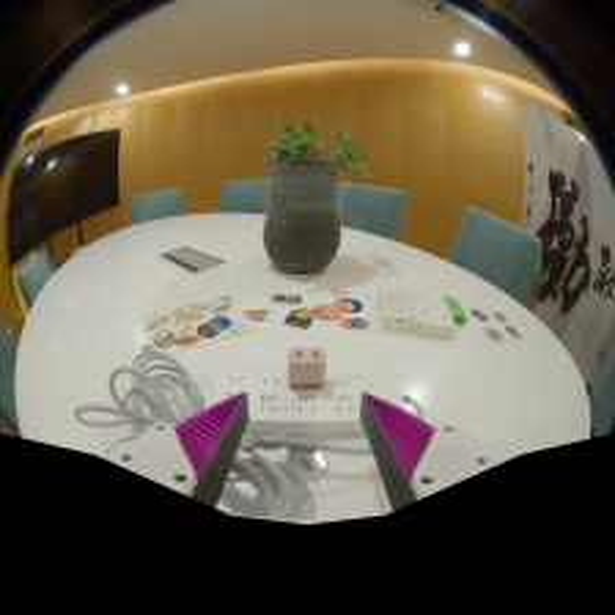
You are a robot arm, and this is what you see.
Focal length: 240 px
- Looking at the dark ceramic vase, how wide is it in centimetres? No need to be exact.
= 17
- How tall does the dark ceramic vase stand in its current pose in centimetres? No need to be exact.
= 27
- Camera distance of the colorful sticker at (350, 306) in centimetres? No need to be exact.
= 48
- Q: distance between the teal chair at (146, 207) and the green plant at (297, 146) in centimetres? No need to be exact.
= 167
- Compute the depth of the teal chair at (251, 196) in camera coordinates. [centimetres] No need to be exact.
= 155
